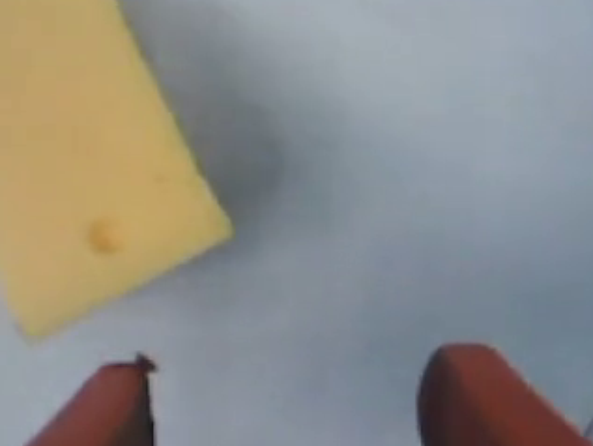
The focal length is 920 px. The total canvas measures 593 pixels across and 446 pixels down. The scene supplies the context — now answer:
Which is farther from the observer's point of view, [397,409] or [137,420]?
[397,409]

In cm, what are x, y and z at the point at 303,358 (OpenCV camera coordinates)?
(0.2, 2.8, 19.5)

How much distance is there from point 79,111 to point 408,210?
85 mm

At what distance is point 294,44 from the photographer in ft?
0.567

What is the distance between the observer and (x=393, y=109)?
7.25 inches

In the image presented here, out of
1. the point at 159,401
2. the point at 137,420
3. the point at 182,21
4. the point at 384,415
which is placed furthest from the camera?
the point at 384,415

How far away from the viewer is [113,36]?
0.131 m

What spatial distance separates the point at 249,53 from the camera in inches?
6.71

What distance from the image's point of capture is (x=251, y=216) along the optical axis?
181mm

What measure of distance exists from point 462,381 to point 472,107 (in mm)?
95

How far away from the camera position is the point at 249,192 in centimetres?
17.9

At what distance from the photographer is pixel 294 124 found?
17.8 centimetres

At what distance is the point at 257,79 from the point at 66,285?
6.5 cm

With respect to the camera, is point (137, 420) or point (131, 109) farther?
point (131, 109)

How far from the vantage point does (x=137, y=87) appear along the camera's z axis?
129 mm

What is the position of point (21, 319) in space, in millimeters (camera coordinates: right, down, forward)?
(-36, 13, 123)

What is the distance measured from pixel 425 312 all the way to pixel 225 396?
47 mm

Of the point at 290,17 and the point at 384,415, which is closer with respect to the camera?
the point at 290,17

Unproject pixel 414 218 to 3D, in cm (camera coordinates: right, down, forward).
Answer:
(2.5, -0.1, 19.4)

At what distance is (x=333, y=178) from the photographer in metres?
0.185

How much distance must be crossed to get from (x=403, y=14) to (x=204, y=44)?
40 mm

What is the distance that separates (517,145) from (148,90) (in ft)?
0.313

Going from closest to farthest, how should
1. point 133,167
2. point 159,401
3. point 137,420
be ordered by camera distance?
1. point 137,420
2. point 133,167
3. point 159,401
